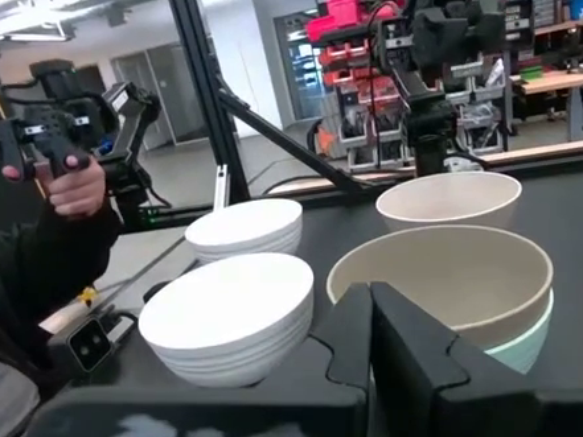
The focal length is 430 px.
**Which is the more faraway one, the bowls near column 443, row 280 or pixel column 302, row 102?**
Pixel column 302, row 102

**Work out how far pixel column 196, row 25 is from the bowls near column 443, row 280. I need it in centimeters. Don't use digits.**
Sixty-one centimetres

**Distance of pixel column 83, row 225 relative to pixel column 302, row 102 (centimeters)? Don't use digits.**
Three hundred fifty-four centimetres

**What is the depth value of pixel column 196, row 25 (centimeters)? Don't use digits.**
Seventy-one centimetres

